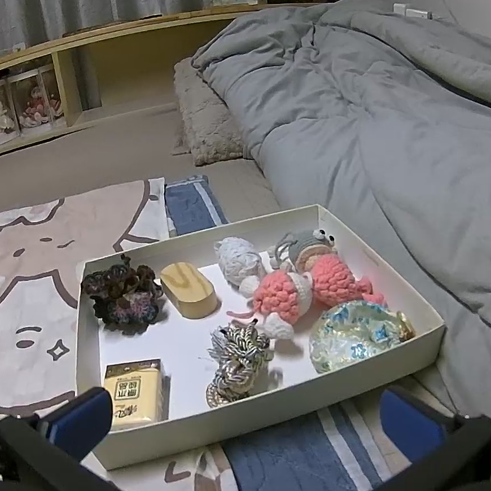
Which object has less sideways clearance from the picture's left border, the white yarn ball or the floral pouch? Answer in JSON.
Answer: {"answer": "the white yarn ball"}
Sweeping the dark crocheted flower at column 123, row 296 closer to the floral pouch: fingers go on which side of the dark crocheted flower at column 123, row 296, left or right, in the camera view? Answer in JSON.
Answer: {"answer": "left"}
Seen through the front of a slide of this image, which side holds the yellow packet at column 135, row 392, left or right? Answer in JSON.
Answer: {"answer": "left"}
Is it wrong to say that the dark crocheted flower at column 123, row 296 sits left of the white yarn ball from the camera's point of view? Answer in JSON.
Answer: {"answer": "no"}
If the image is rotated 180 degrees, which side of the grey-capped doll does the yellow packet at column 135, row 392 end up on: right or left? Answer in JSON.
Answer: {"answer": "right"}
